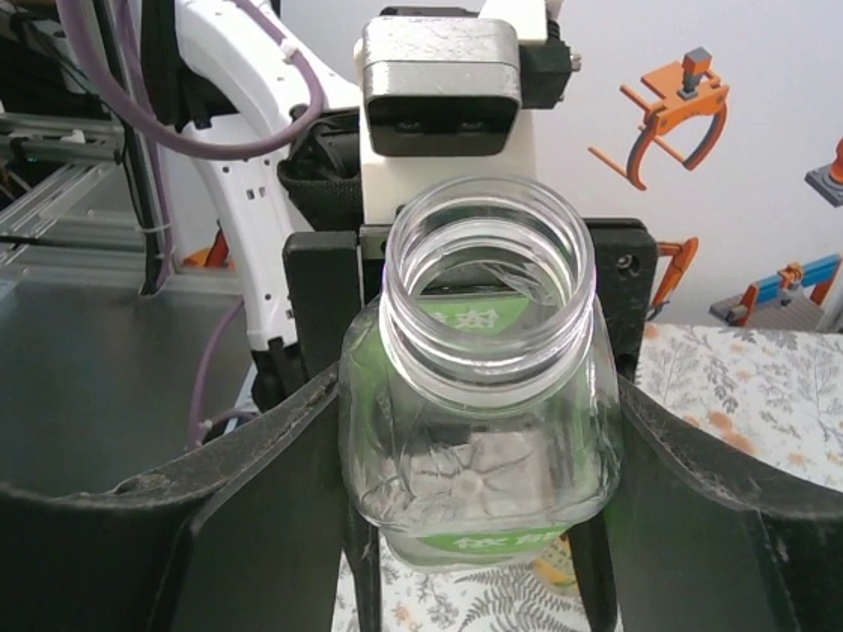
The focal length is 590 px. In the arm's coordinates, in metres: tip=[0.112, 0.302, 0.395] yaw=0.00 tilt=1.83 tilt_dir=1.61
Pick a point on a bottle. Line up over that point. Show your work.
Bottle: at (479, 387)
Where the gripper would land: (477, 379)
Gap right in the picture ≈ -0.001 m
Gap up in the picture ≈ -0.028 m
Picture right, in the arm's axes = (cos(yaw), sin(yaw)) = (cos(0.00), sin(0.00)) = (1.000, 0.000)
Picture up, in the arm's axes = (-sin(yaw), cos(yaw)) = (0.000, 1.000)
Move = gap right × picture right + gap up × picture up = -0.001 × (1.000, 0.000) + (-0.028) × (0.000, 1.000) = (-0.001, -0.028) m
Target = tip + move = (0.112, 0.302) + (-0.001, -0.028) = (0.111, 0.274) m
Length of the move = √((-0.001)² + (-0.028)²) = 0.028 m
Lined up to begin with (within 0.02 m)? 0.028 ≥ 0.02, so no
